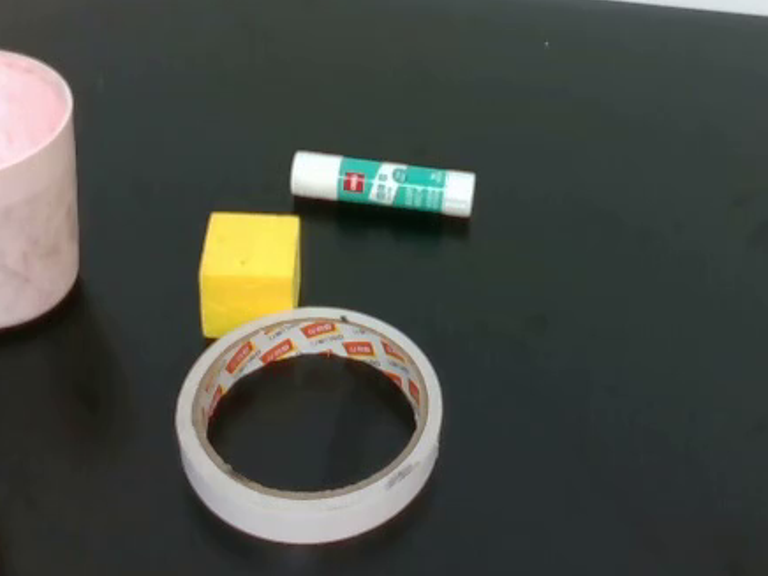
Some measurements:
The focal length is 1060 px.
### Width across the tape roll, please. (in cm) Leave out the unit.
9.4

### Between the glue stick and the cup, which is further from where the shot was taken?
glue stick

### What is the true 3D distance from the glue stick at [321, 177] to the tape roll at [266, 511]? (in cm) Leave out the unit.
18.8

